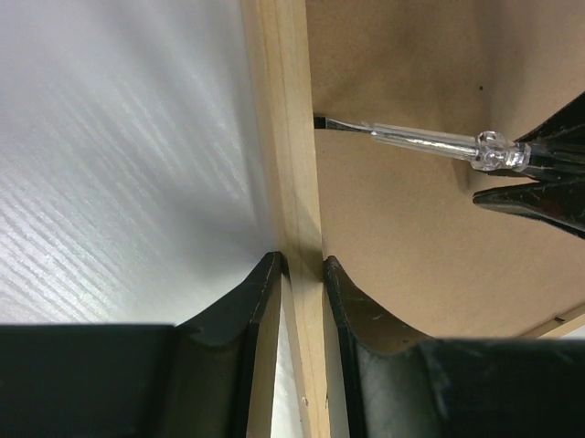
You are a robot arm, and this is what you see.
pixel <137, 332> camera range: 3.4cm.
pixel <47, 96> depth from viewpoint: 9.5cm.
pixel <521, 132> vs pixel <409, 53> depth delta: 4.7cm.
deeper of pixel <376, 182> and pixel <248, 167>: Pixel <376, 182>.
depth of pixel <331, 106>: 13.5cm.
